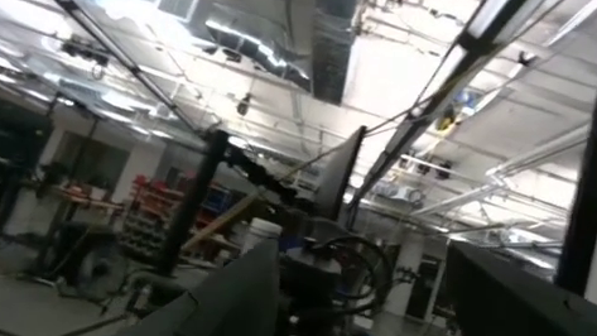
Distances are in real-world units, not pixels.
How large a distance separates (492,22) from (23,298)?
3.49 metres

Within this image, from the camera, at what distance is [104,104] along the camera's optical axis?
17.445 feet

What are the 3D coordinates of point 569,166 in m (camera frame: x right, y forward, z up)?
(2.515, 3.594, 0.021)

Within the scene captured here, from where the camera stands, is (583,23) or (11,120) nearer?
(583,23)

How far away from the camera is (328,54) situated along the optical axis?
3.18 meters

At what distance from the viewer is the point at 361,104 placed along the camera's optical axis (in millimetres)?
4205

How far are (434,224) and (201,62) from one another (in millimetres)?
3399

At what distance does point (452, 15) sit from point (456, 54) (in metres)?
0.83

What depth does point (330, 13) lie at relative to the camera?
107.22 inches

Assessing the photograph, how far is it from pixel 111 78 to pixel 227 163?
16.024ft

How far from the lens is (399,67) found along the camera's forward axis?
337.2 cm

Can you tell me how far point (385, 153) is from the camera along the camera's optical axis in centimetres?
365.0

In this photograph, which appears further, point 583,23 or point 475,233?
point 475,233

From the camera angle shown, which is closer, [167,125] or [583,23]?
[583,23]

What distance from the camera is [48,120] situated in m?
3.69

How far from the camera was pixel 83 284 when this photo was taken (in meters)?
3.50

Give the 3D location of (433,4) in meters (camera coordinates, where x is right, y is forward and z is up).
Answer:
(0.882, 2.640, 1.062)

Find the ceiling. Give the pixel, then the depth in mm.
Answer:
(423, 47), 2905 mm
